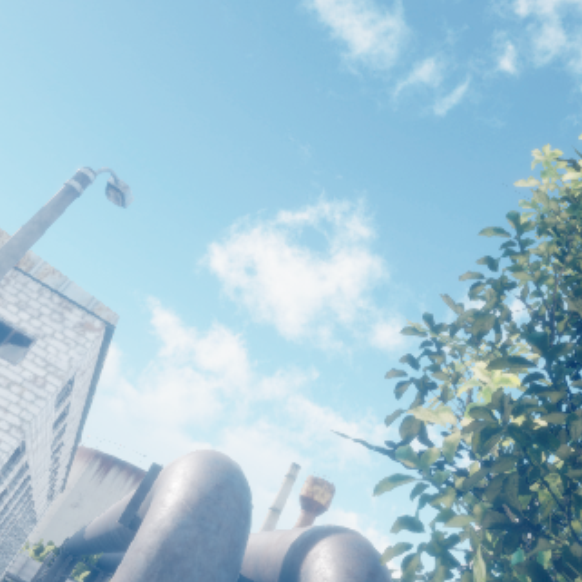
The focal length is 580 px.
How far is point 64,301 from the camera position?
20.2 meters

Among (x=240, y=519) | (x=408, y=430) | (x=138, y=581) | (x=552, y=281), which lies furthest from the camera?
(x=552, y=281)

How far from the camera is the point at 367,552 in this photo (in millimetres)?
3630

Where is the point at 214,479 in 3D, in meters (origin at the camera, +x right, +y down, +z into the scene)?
(-0.40, 1.04, 3.37)

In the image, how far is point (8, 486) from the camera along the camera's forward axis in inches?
969

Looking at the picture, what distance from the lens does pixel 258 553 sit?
468 centimetres

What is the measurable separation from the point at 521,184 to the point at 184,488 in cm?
364

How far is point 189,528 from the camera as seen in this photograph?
3039mm

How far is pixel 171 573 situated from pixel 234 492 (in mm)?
594

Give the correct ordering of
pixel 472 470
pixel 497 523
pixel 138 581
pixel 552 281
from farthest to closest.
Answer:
pixel 552 281
pixel 472 470
pixel 138 581
pixel 497 523

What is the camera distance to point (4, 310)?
63.9 feet

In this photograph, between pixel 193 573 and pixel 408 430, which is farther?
pixel 408 430

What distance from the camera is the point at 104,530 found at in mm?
6937

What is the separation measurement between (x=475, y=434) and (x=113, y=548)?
639 cm

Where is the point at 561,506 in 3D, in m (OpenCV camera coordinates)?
(0.77, 0.60, 1.61)

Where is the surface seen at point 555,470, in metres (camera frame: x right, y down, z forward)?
(0.77, 0.52, 1.65)

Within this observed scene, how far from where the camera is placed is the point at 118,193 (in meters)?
11.0

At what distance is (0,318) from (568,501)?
66.7ft

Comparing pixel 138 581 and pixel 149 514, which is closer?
pixel 138 581

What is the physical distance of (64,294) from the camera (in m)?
20.0

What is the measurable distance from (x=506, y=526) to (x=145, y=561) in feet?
6.39

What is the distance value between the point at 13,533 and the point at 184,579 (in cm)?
4811

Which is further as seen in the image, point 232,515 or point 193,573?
point 232,515
